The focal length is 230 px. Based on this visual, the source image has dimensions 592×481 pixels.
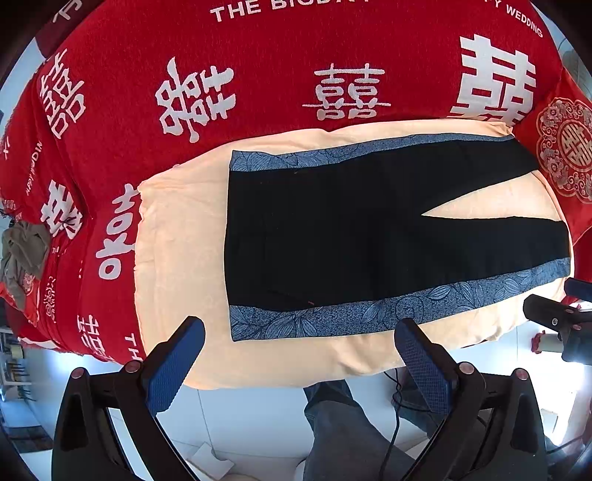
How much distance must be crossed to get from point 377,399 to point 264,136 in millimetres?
946

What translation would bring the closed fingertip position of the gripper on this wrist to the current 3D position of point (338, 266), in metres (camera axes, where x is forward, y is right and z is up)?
(0.229, 0.065, 0.013)

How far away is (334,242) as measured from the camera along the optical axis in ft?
1.227

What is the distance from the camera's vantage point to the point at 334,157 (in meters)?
0.453

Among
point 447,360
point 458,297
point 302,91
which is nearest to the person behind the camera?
point 447,360

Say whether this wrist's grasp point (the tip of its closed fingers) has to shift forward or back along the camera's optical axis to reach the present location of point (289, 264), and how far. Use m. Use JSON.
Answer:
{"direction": "forward", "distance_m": 0.236}

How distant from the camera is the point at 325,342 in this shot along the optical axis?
1.156 feet

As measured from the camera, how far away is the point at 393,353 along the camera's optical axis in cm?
34.9

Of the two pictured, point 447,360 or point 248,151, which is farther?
point 248,151

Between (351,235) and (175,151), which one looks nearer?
(351,235)

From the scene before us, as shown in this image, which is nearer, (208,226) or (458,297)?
(458,297)

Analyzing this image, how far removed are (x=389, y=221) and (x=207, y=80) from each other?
454mm

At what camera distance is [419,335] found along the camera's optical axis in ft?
0.301

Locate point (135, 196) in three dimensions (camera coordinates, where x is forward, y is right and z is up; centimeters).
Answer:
(53.1, -47.2, 16.3)

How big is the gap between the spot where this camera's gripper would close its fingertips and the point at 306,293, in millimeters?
223

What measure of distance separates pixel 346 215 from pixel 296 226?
0.292 ft

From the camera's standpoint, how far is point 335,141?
470mm

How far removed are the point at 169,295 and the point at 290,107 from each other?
46.9 cm

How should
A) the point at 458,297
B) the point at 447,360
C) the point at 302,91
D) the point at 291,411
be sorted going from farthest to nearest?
the point at 291,411, the point at 302,91, the point at 458,297, the point at 447,360

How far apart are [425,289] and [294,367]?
0.835ft

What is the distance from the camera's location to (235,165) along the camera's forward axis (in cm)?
43.3

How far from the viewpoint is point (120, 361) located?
428 mm

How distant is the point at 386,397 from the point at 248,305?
0.728m

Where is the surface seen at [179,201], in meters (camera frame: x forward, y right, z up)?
(0.468, -0.272, 0.117)

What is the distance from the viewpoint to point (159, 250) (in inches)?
16.87

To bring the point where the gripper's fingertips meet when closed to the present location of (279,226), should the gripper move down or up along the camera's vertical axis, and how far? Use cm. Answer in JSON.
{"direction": "up", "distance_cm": 7.8}

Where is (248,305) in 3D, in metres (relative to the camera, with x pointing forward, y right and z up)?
(0.346, -0.078, -0.082)
